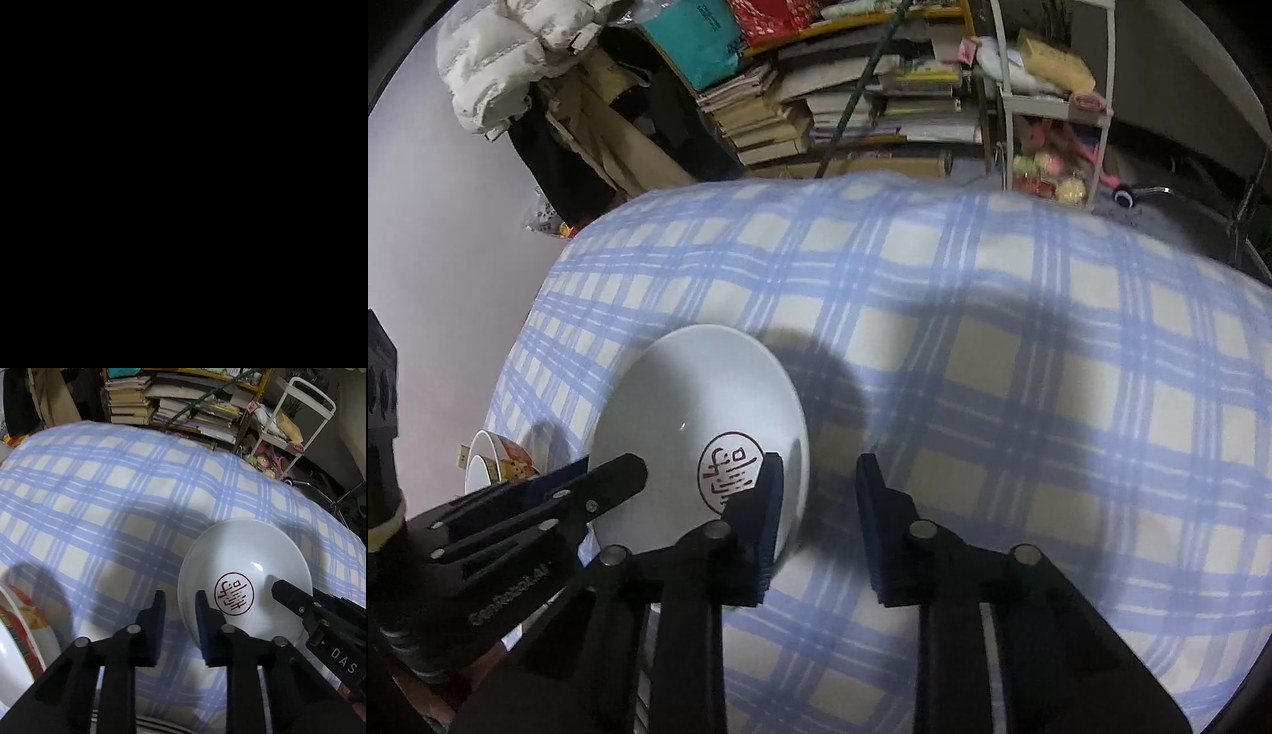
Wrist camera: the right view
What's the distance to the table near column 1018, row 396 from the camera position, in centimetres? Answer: The distance from the camera to the table near column 1018, row 396 is 12.3cm.
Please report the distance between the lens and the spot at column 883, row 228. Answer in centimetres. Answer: The spot at column 883, row 228 appears at a camera distance of 17.7cm.
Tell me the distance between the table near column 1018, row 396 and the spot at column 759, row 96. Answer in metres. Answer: From the table near column 1018, row 396 to the spot at column 759, row 96 it is 0.859m.
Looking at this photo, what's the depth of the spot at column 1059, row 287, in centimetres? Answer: The estimated depth of the spot at column 1059, row 287 from the camera is 13.1cm.
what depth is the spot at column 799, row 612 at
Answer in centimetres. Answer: The spot at column 799, row 612 has a depth from the camera of 12.0cm.
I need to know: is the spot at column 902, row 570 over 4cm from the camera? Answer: yes
